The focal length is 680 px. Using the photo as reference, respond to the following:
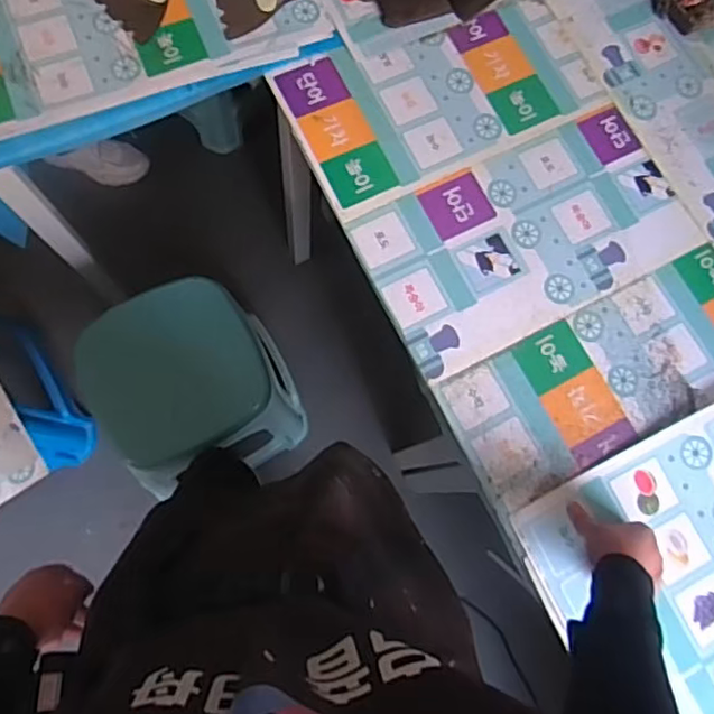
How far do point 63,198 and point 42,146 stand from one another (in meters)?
0.94

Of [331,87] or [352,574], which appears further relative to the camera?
[331,87]

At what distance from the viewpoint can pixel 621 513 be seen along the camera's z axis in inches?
32.48

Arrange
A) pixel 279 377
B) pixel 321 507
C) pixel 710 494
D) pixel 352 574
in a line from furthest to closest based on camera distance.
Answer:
pixel 279 377 → pixel 710 494 → pixel 321 507 → pixel 352 574

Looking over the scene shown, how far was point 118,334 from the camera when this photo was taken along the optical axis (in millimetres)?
1068

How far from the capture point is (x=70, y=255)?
3.882ft

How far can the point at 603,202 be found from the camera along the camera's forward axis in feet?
2.94

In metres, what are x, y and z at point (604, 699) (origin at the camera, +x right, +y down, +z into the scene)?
(0.212, 0.288, 0.617)

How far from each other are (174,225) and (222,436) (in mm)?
971

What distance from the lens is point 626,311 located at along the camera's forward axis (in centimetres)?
87.4

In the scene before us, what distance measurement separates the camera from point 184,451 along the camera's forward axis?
111.2 cm

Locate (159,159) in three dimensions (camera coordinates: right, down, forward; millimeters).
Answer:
(-530, -539, 1802)

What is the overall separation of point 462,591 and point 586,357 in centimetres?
61.9

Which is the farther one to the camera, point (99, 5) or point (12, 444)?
point (12, 444)

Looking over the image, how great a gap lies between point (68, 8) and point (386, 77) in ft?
1.43

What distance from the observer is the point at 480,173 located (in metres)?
0.90

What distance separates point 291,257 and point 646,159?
871 millimetres

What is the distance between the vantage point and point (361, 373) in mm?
1572

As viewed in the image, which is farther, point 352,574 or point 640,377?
point 640,377

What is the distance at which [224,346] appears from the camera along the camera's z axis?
1.07m

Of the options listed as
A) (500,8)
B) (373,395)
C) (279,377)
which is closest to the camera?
(500,8)

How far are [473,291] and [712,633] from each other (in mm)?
472

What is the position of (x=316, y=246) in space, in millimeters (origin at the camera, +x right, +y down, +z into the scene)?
(-91, -261, 1549)
